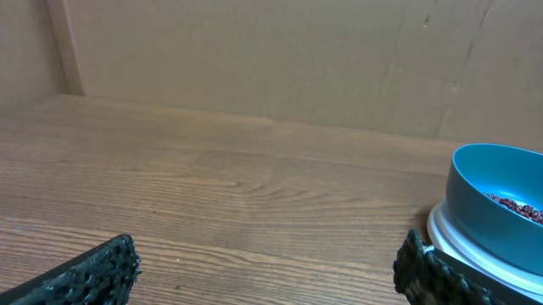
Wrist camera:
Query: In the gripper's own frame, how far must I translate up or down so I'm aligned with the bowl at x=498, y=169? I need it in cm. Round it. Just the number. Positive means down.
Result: 10
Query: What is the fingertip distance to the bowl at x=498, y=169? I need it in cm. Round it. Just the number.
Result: 39
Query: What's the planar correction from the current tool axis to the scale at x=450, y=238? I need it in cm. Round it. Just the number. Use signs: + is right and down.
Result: 20, 14
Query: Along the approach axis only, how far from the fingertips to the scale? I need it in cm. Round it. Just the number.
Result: 16
